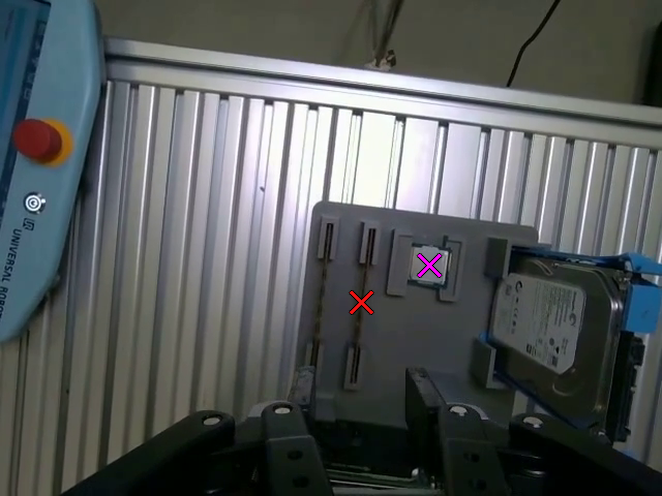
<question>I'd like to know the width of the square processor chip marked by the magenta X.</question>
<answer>3.2 cm</answer>
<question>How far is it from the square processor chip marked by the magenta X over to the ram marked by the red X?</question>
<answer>6.8 cm</answer>
